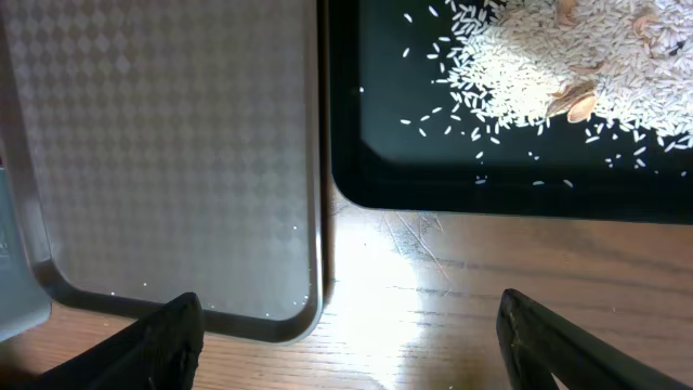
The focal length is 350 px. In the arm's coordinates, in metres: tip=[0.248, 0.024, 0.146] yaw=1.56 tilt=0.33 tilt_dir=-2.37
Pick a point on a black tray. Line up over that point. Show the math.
Black tray: pixel (405, 171)
Where the gripper would land: (392, 215)
Error right in the image: about 0.004 m
Error up in the image: about 0.022 m
Image right, in the arm's axes = (cos(yaw), sin(yaw)) = (cos(1.56), sin(1.56)) = (0.011, 1.000)
Image up, in the arm's axes = (-sin(yaw), cos(yaw)) = (-1.000, 0.011)
Move = error right * image right + error up * image up = 0.004 * (0.011, 1.000) + 0.022 * (-1.000, 0.011) = (-0.022, 0.004) m
Target = tip + move = (0.248, 0.024) + (-0.022, 0.004) = (0.226, 0.028) m
Length of the move = sqrt((-0.022)^2 + 0.004^2) = 0.022 m
Lined up before the move (within 0.02 m)? 0.022 >= 0.02, so no
